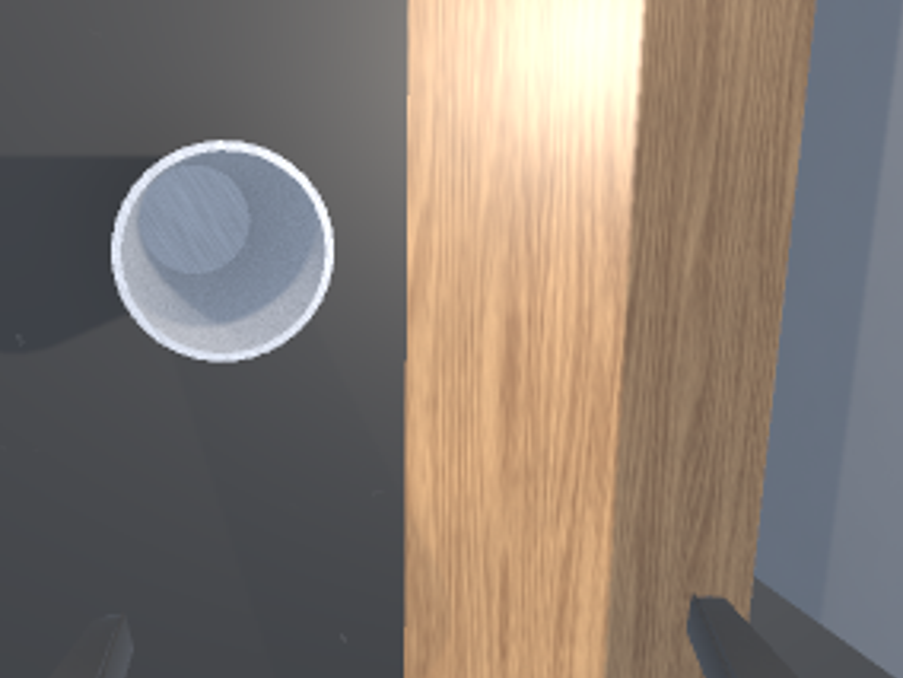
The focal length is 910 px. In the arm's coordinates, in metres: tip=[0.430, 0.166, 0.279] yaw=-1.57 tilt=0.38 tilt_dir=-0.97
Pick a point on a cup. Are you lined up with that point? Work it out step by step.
Cup: at (224, 249)
Going straight down, the gripper lands at: (212, 309)
Offset right in the image ~ 0.007 m
Offset up in the image ~ 0.026 m
Image right, in the arm's axes = (cos(yaw), sin(yaw)) = (cos(-1.57), sin(-1.57)) = (0.001, -1.000)
Image up, in the arm's axes = (-sin(yaw), cos(yaw)) = (1.000, 0.001)
Move = offset right * image right + offset up * image up = 0.007 * (0.001, -1.000) + 0.026 * (1.000, 0.001) = (0.026, -0.007) m
Target = tip + move = (0.430, 0.166) + (0.026, -0.007) = (0.456, 0.159) m
Distance to move = sqrt(0.026**2 + (-0.007)**2) = 0.027 m
Lined up (within 0.02 m)? 0.027 >= 0.02, so no
